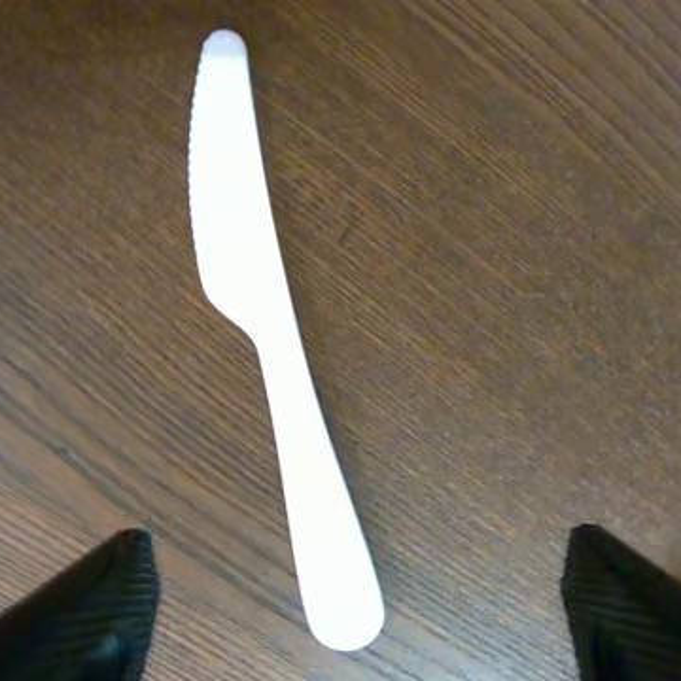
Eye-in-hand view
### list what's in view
white knife, wood-grain surface, dark gripper tips

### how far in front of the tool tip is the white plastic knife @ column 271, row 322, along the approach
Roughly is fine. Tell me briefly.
85 millimeters ahead.

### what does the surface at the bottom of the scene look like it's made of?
It looks like dark brown wood, or a wood-grain laminate.

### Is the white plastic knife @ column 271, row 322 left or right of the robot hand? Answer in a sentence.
It's left for the white plastic knife @ column 271, row 322.

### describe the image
A white knife with a serrated edge lies on a brown wood-grain surface, with two dark gripper tips blurred at the bottom corners.

